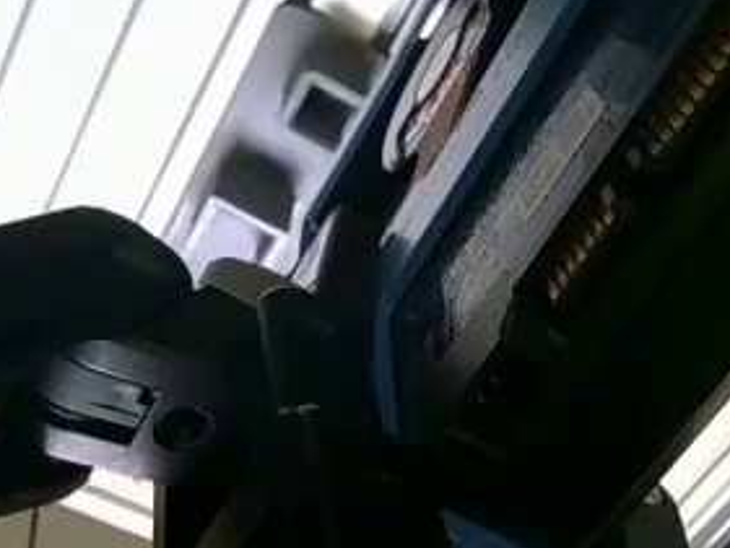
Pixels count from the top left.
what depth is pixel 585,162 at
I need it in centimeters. Close to 10.2 cm.
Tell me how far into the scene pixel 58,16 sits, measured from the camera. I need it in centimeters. 45.5 cm.
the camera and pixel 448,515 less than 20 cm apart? yes
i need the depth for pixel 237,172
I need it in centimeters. Roughly 47.2 cm from the viewpoint.
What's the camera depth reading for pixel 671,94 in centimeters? Depth: 9.6 cm.
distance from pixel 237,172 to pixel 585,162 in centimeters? They're about 38.0 cm apart.
